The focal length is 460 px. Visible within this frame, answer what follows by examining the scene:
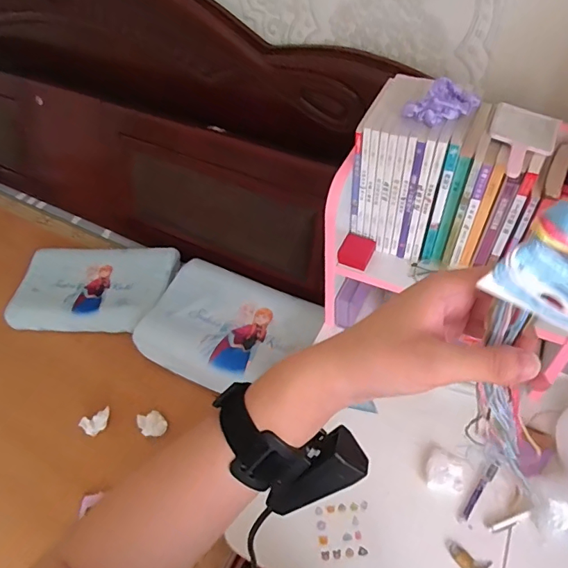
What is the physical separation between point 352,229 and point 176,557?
0.622 metres

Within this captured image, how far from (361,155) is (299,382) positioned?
0.518 meters

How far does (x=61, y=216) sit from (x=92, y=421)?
0.954 meters

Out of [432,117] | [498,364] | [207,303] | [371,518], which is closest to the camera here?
[498,364]

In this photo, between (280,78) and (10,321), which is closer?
(280,78)

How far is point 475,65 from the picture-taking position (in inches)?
30.77

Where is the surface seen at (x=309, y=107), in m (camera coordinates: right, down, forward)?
(0.056, -0.392, 1.020)

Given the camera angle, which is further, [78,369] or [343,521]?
[78,369]

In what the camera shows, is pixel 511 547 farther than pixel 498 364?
Yes

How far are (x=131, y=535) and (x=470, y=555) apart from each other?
0.589 meters

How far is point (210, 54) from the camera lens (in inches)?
45.85

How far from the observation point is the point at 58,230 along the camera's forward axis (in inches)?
67.43

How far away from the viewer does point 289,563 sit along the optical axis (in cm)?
70.1

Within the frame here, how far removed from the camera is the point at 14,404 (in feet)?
4.617

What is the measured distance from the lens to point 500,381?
0.218 m

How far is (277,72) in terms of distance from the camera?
985mm

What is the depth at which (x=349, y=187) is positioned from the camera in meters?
0.758

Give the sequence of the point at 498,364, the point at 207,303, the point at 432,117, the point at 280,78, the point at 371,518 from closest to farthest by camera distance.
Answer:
1. the point at 498,364
2. the point at 432,117
3. the point at 371,518
4. the point at 280,78
5. the point at 207,303

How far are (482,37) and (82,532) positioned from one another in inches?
33.53

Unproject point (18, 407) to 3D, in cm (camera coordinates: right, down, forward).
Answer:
(-81.2, 37.7, 140.4)

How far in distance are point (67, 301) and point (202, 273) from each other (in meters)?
0.378

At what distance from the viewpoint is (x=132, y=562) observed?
0.271m

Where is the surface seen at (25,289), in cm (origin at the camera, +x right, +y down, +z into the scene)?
(-69.9, 1.4, 124.1)
